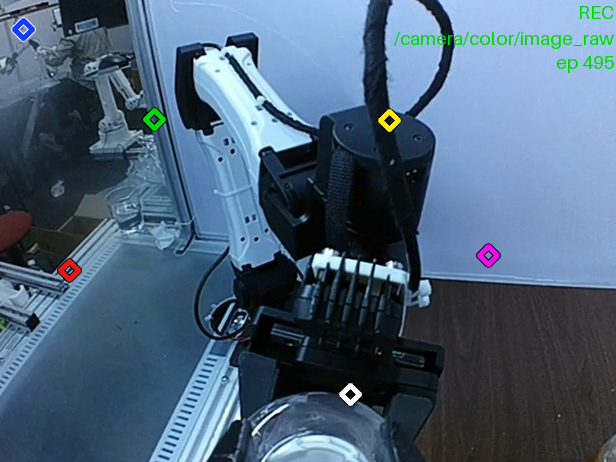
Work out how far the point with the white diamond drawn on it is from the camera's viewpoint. 18.7 cm
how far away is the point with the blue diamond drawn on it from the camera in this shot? 268.0 cm
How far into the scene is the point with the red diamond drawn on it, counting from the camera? 80.3 cm
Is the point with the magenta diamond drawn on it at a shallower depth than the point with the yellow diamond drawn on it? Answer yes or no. no
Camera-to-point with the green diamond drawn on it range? 70.2 cm
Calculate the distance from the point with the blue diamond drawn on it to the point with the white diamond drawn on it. 401.0 cm
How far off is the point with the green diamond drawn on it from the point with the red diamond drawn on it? 40.0 cm
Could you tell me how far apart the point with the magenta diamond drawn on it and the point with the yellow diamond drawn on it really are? 67.9 cm
